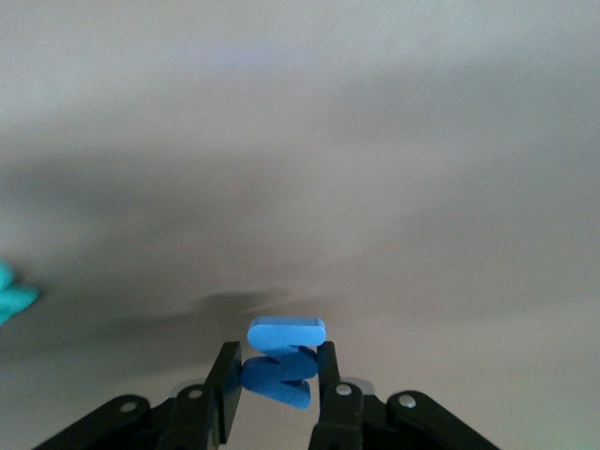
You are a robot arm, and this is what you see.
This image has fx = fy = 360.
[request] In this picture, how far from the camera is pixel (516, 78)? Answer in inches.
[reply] 7.1 inches.
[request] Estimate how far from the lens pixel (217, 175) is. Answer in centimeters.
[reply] 18.3 centimeters.
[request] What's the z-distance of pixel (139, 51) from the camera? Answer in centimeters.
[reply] 16.1 centimeters.
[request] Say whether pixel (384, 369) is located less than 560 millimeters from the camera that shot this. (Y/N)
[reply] Y.
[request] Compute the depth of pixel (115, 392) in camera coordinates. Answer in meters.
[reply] 0.220 meters.
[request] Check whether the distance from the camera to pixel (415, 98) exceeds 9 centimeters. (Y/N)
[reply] Y.
